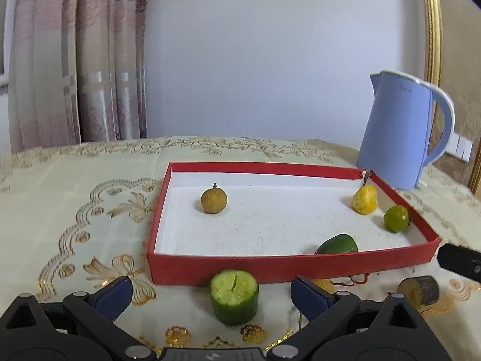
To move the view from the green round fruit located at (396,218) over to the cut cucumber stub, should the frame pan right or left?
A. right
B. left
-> B. left
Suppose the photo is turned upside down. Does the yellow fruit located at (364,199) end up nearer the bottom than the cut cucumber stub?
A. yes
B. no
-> A. yes
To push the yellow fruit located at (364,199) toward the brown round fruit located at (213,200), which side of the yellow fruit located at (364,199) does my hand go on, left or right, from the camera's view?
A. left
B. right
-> B. right
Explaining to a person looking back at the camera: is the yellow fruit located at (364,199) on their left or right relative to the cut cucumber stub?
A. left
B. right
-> A. left
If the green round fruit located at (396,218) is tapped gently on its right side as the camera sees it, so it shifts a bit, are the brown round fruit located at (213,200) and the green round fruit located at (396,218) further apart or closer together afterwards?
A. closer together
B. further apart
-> A. closer together
